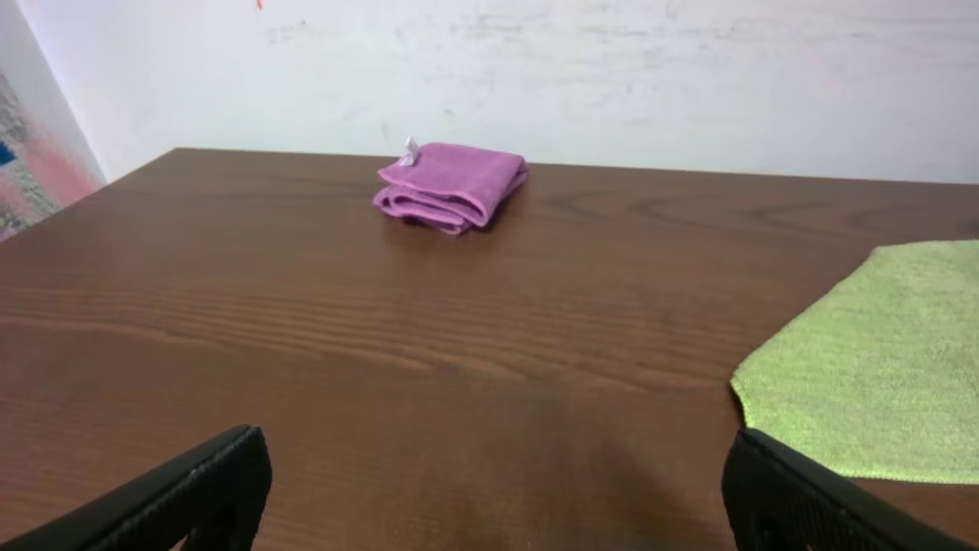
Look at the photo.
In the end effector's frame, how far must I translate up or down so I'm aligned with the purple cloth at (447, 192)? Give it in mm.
58 millimetres down
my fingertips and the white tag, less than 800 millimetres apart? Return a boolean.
true
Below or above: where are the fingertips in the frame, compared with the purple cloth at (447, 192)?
below
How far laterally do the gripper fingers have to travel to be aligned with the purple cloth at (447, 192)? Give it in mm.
42 millimetres to the left
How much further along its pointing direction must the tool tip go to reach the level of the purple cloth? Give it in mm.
368 millimetres
